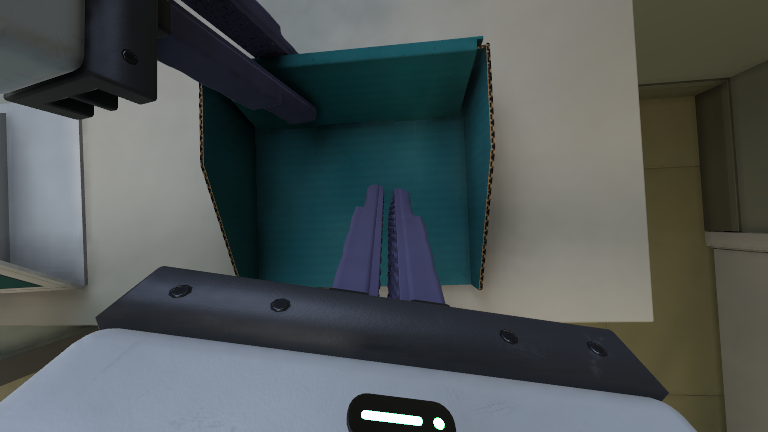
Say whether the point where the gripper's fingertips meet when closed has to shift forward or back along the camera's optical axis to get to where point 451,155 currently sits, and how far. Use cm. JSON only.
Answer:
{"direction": "forward", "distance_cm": 3.9}

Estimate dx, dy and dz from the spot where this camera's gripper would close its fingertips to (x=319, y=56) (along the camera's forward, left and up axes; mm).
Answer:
(-13, 46, 100)

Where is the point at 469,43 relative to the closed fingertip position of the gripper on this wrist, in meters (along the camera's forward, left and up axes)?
(-0.022, -0.054, 0.103)

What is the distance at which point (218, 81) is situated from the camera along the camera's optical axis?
15.8 centimetres

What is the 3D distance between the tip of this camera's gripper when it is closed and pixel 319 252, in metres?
0.088

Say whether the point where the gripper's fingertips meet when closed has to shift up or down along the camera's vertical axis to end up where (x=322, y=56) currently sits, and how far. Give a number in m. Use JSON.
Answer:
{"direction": "up", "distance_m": 0.100}

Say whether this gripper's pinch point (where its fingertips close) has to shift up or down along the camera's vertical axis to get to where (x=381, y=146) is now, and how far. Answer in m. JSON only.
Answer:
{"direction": "up", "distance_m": 0.052}

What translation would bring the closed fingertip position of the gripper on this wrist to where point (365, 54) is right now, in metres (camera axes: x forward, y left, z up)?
(-0.016, 0.014, 0.100)

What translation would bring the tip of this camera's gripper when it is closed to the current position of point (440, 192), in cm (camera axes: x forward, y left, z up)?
(3.9, -4.8, 1.0)

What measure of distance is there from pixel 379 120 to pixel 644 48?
35.78 inches

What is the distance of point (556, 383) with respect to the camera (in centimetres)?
6.5

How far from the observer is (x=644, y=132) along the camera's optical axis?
1.027 m

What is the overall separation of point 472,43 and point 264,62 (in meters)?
0.143

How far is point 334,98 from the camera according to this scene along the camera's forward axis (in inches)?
8.86

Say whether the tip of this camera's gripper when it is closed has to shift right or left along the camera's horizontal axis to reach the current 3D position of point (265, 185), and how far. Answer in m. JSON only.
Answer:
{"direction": "left", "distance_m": 0.111}

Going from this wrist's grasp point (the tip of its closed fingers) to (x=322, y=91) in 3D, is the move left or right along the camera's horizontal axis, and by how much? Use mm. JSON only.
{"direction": "left", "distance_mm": 49}

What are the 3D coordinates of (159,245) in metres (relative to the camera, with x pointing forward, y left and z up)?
(0.274, 0.217, -0.029)

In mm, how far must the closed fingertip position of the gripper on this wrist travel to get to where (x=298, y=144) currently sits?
111

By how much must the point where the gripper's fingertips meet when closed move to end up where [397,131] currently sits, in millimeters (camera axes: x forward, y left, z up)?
(44, -10, 65)
